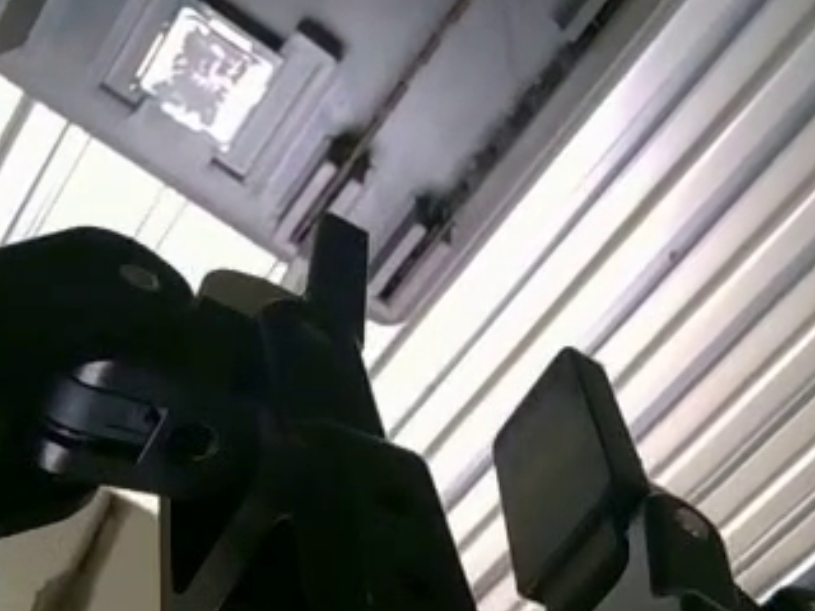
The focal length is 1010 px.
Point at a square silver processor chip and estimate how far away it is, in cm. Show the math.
Location: (207, 75)
Opposite edges: (159, 41), (256, 107)
Apparent size = sqrt((256 - 159)^2 + (107 - 41)^2) = 117 px
Physical size ≈ 3.6 cm
Distance from the camera = focal length * physical size / apparent size = 1010 * 3.6 / 117 = 31.1 cm
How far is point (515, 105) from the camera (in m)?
0.333
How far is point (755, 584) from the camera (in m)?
0.434
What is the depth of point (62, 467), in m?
0.097
